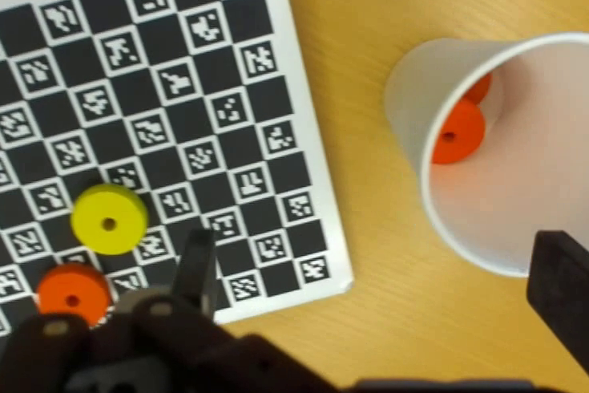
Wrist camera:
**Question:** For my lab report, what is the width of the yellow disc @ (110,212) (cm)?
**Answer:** Somewhere near 3.7 centimetres.

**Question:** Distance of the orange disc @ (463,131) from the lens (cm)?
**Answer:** Roughly 28.9 centimetres.

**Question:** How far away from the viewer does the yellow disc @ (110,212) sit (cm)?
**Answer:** I'd estimate 28.8 centimetres.

